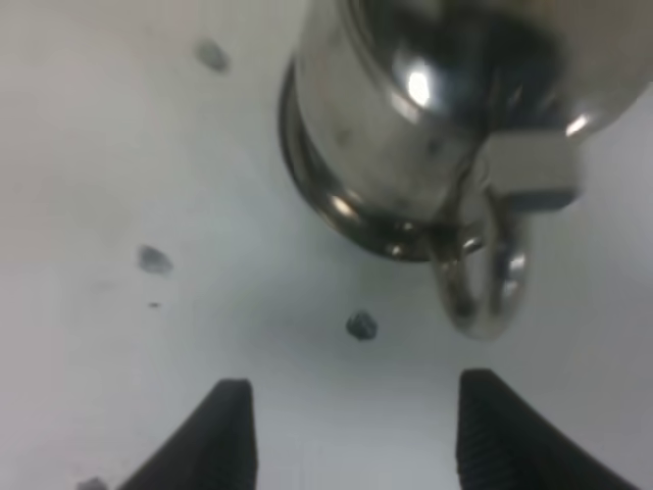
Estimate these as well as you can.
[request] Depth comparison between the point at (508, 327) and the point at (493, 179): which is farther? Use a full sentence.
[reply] Between the point at (508, 327) and the point at (493, 179), the greater distance from the camera belongs to the point at (508, 327).
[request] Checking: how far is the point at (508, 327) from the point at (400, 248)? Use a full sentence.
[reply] The 3D distance between the point at (508, 327) and the point at (400, 248) comes to 46 mm.
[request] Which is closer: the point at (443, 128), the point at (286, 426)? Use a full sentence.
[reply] Measured from the camera, the closer of the point at (443, 128) and the point at (286, 426) is the point at (443, 128).
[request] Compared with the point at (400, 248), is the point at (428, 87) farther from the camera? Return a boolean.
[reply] False
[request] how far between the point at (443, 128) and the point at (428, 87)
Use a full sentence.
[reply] The segment joining the point at (443, 128) and the point at (428, 87) has a length of 9 mm.
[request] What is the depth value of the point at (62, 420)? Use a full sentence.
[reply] The distance between the lens and the point at (62, 420) is 191 mm.
